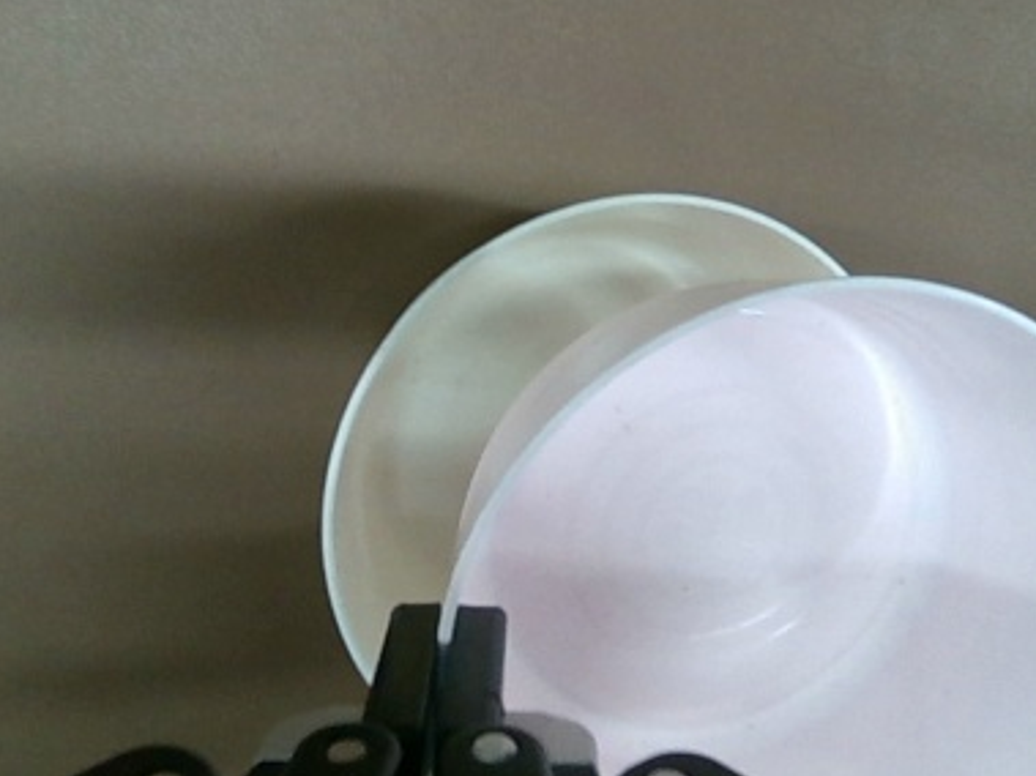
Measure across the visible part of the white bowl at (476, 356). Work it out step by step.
Actual size ≈ 10.9 cm
Opposite edges: (322, 543), (726, 203)
Apparent size = √((726 − 322)² + (543 − 203)²) = 528 px
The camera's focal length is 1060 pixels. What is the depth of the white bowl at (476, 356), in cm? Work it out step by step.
Depth = focal length × actual size ÷ apparent size = 1060 × 10.9 ÷ 528 = 21.9 cm
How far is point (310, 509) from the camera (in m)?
0.233
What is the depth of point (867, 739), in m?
0.193
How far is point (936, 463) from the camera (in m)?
0.195
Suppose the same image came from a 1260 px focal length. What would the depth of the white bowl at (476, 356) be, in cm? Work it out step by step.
Depth = focal length × actual size ÷ apparent size = 1260 × 10.9 ÷ 528 = 26.0 cm
